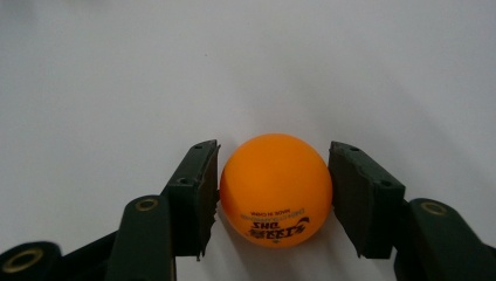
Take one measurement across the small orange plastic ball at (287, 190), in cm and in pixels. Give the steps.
True size ~ 3.4 cm
Edges: (220, 190), (331, 190)
Size in pixels = 331 - 220 = 111 px
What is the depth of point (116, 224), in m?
0.11
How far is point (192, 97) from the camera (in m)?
0.13
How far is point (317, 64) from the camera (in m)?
0.14
